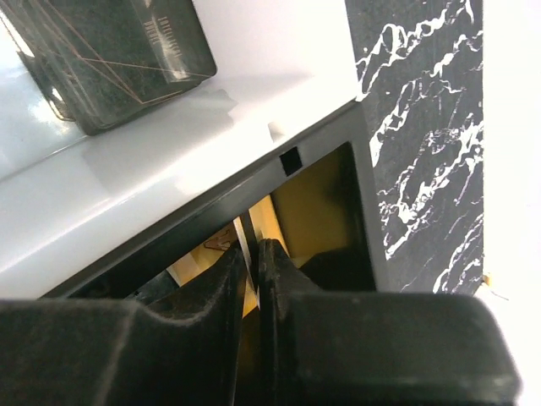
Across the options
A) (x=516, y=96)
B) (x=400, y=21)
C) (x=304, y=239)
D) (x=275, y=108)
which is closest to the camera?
(x=275, y=108)

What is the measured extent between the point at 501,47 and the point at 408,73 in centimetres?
15.0

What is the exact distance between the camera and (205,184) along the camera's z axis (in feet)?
0.266

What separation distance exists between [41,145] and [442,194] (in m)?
0.332

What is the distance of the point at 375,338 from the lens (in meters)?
0.032

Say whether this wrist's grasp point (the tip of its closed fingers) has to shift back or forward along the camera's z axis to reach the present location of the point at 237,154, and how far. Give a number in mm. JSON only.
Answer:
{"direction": "back", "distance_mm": 65}

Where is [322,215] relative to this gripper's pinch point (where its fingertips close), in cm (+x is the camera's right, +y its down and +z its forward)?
(3.1, -1.3, 0.1)

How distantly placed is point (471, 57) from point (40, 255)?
1.169 feet

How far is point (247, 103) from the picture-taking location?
0.097m

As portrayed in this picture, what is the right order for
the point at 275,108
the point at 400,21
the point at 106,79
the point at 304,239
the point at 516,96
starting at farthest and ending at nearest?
the point at 516,96, the point at 400,21, the point at 304,239, the point at 106,79, the point at 275,108

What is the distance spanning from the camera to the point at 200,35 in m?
0.135

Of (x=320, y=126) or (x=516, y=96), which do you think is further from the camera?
(x=516, y=96)

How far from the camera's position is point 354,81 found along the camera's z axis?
0.103 meters

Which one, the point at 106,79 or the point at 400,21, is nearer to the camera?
the point at 106,79

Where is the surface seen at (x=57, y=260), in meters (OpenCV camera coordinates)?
(-0.042, 0.011, 0.064)

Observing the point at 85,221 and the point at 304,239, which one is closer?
the point at 85,221

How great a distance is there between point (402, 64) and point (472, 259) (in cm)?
30.4

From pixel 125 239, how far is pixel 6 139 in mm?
80

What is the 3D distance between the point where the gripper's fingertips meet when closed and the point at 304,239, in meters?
0.036

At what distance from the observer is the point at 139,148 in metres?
0.094

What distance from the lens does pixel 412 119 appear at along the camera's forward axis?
10.45 inches

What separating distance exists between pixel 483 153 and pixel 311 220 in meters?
0.309

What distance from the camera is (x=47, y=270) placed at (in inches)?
2.50

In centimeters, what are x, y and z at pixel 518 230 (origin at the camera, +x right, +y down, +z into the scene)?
(31.7, 3.1, 42.2)

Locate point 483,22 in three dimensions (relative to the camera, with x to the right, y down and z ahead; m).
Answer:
(0.190, -0.165, 0.295)

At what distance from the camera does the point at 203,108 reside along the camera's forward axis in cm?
11.0

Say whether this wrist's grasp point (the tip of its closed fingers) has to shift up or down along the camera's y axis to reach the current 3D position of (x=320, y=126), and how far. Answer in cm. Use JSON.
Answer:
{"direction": "up", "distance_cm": 4.0}
